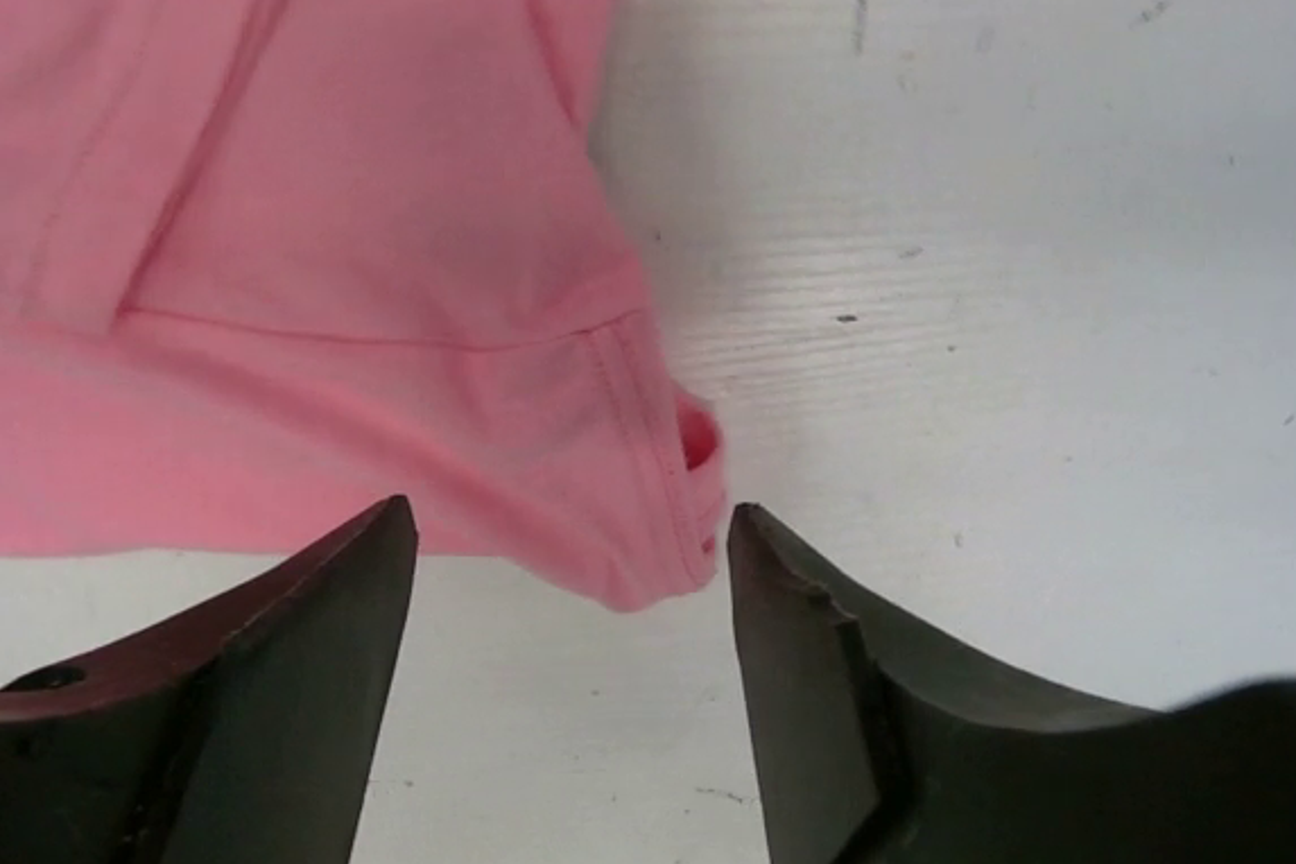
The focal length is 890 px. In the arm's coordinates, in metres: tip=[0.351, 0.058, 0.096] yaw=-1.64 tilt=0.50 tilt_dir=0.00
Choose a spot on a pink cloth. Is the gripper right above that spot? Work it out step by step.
Pink cloth: at (256, 252)
Going straight down, the gripper lands at: (593, 378)
Error right in the picture ≈ -0.083 m
Error up in the picture ≈ 0.028 m
Picture right, in the arm's axes = (cos(yaw), sin(yaw)) = (cos(-1.64), sin(-1.64)) = (-0.069, -0.998)
Picture up, in the arm's axes = (-sin(yaw), cos(yaw)) = (0.998, -0.069)
Move = error right × picture right + error up × picture up = -0.083 × (-0.069, -0.998) + 0.028 × (0.998, -0.069) = (0.034, 0.081) m
Target = tip + move = (0.351, 0.058) + (0.034, 0.081) = (0.385, 0.139) m
Length of the move = √(0.034² + 0.081²) = 0.088 m
Lined up (within 0.02 m)? 0.088 ≥ 0.02, so no
